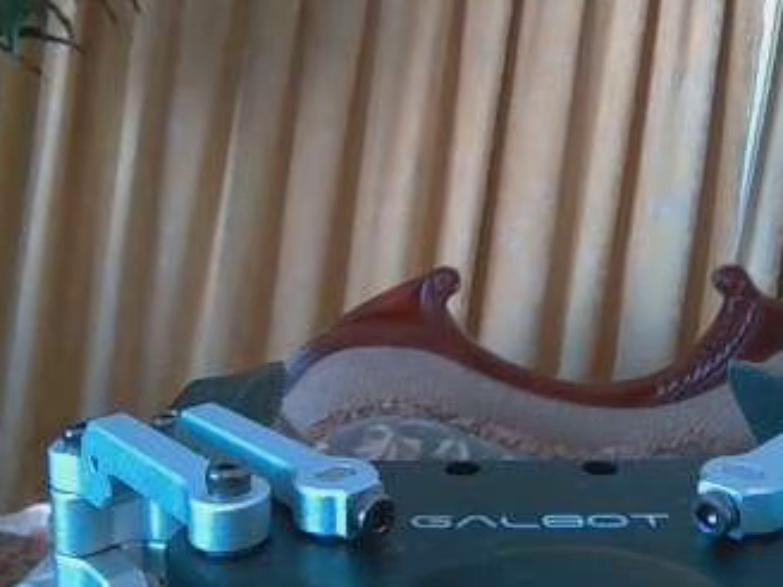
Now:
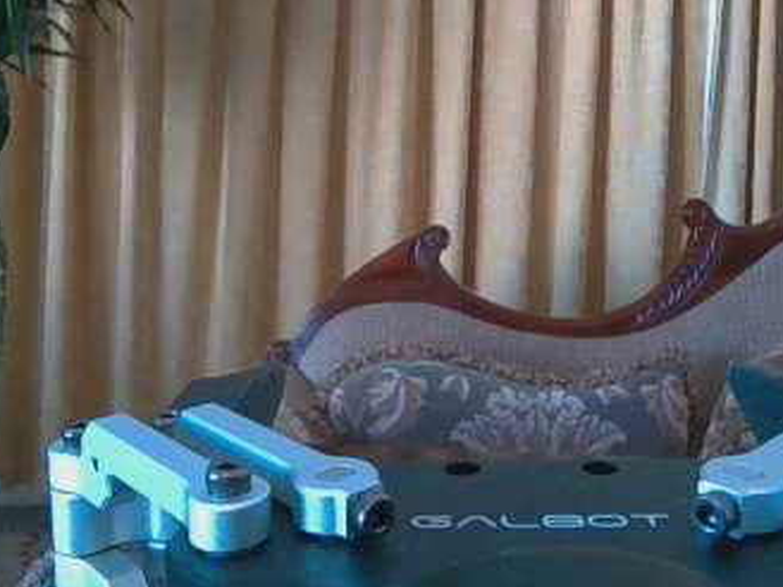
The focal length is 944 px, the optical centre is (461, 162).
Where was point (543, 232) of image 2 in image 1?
[560, 285]
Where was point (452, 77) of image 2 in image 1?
[477, 105]
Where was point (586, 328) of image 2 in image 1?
[600, 395]
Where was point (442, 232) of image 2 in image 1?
[452, 275]
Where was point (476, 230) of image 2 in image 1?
[487, 277]
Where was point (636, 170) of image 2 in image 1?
[665, 224]
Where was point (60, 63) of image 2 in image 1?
[59, 50]
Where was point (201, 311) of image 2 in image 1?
[184, 329]
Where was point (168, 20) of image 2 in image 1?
[181, 15]
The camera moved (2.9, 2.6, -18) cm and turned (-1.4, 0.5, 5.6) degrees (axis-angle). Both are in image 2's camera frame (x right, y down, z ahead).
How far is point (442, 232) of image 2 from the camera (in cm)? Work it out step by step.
In image 1: (452, 275)
Lens distortion: small
With the camera's turn undone = (452, 275) rotated by (1.4, -0.5, -5.6) degrees = (454, 252)
Parallax in y = 252 - 232 = 20 px
Pixels from centre = 252 - 162 = 90 px
Depth = (focal length * move down - pixels from centre * move ahead) / parallax = (944 * 2.6 - 90 * (-18)) / 20 = (2454.4 - (-1620)) / 20 = 4074.4 / 20 = 203.7 cm
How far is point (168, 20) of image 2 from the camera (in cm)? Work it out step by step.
In image 1: (181, 15)
Lens distortion: small
With the camera's turn undone = (181, 15) rotated by (1.4, -0.5, -5.6) degrees = (157, 20)
Parallax in x = 157 - 168 = -11 px
Pixels from centre = 157 - 461 = -304 px
Depth = (focal length * move right - pixels from centre * move ahead) / parallax = (944 * 2.9 - (-304) * (-18)) / (-11) = (2737.6 - 5472) / (-11) = -2734.4 / (-11) = 248.6 cm
